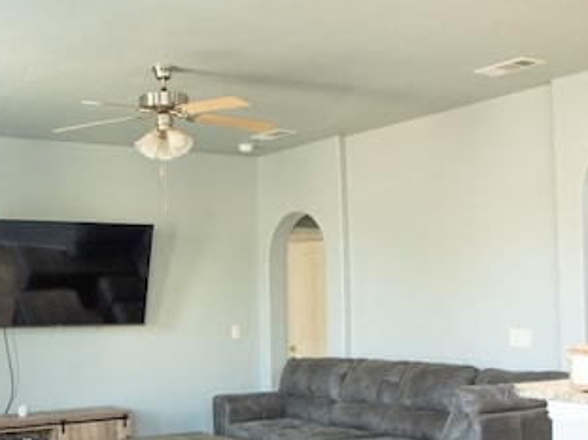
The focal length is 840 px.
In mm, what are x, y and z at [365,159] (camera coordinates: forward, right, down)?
(6812, 552, -470)

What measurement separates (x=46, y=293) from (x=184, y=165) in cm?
173

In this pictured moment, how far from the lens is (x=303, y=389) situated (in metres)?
6.64

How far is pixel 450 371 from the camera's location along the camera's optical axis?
18.8 feet

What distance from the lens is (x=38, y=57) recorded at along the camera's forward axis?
4.39m

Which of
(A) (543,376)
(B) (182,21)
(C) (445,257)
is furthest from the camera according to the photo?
(C) (445,257)

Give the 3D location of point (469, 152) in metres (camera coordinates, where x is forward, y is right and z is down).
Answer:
(6.03, 1.19, -0.46)

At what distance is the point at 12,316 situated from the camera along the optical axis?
6145 millimetres

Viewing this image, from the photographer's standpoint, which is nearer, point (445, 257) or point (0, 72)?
point (0, 72)

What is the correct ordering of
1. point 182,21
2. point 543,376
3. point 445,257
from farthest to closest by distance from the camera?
point 445,257 → point 543,376 → point 182,21

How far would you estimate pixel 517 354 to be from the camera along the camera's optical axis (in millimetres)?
5680

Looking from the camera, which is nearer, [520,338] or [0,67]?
[0,67]

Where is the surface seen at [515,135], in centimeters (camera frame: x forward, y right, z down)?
(575, 142, -54)

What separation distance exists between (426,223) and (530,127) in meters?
1.06

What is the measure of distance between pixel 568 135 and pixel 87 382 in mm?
3969

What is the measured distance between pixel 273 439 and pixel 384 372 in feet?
3.15

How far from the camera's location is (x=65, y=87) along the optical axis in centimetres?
501

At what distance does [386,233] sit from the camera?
261 inches

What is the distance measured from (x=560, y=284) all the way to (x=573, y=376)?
277cm

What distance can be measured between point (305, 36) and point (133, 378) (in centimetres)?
367

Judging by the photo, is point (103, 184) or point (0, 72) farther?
point (103, 184)

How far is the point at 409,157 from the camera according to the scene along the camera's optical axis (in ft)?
21.2

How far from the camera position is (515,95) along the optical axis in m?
5.75
